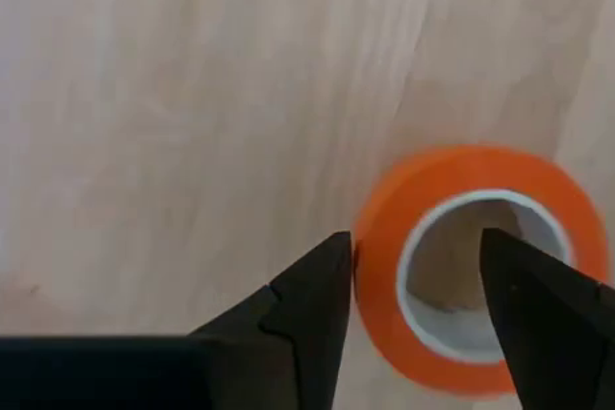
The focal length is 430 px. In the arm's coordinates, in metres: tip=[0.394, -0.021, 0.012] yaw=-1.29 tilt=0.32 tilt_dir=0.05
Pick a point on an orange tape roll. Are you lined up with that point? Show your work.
Orange tape roll: pixel (438, 344)
Where the gripper would land: (414, 245)
Offset right in the picture ≈ 0.004 m
Offset up in the picture ≈ -0.021 m
Picture right, in the arm's axes = (cos(yaw), sin(yaw)) = (cos(-1.29), sin(-1.29)) = (0.277, -0.961)
Picture up, in the arm's axes = (-sin(yaw), cos(yaw)) = (0.961, 0.277)
Move = offset right × picture right + offset up × picture up = 0.004 × (0.277, -0.961) + (-0.021) × (0.961, 0.277) = (-0.019, -0.010) m
Target = tip + move = (0.394, -0.021) + (-0.019, -0.010) = (0.375, -0.031) m
Distance to move = √((-0.019)² + (-0.010)²) = 0.021 m
Lined up (within 0.02 m)? 0.021 ≥ 0.02, so no
